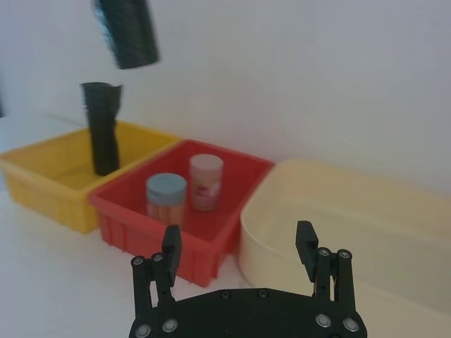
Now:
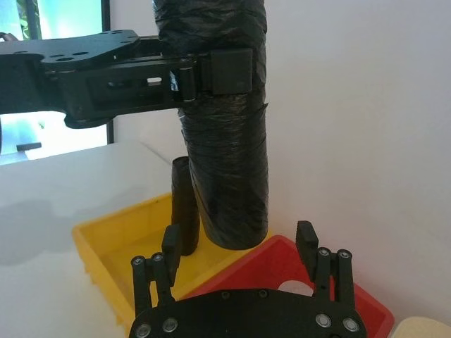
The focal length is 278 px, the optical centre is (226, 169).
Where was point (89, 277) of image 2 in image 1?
[20, 205]
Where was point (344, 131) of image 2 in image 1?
[217, 44]
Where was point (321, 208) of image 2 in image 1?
[216, 114]
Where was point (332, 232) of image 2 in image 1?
[229, 131]
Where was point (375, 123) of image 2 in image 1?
[237, 31]
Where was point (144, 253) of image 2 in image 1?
[70, 181]
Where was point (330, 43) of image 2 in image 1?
out of view
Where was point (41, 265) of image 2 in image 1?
out of view
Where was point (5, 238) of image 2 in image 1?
out of view
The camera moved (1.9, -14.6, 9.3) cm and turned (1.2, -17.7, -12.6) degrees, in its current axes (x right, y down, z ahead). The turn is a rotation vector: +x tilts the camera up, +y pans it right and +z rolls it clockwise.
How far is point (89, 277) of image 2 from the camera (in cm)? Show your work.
In image 1: (20, 205)
Lens distortion: small
Without the rotation = (20, 205) rotated by (-1.2, 17.7, 12.6) degrees = (128, 175)
Disparity in y = 175 − 277 = -102 px
Pixels from centre = 175 − 169 = 6 px
Depth = (focal length × move down − pixels from centre × move ahead) ÷ disparity = (278 × (-14.6) − 6 × 9.3) ÷ (-102) = (-4058.8 − 55.8) ÷ (-102) = -4114.6 ÷ (-102) = 40.3 cm
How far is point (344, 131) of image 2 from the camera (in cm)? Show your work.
In image 1: (217, 44)
Lens distortion: small
Without the rotation = (217, 44) rotated by (-1.2, 17.7, 12.6) degrees = (333, 55)
Disparity in y = 55 − 131 = -76 px
Pixels from centre = 55 − 169 = -114 px
Depth = (focal length × move down − pixels from centre × move ahead) ÷ disparity = (278 × (-14.6) − (-114) × 9.3) ÷ (-76) = (-4058.8 − (-1060.2)) ÷ (-76) = -2998.6 ÷ (-76) = 39.5 cm
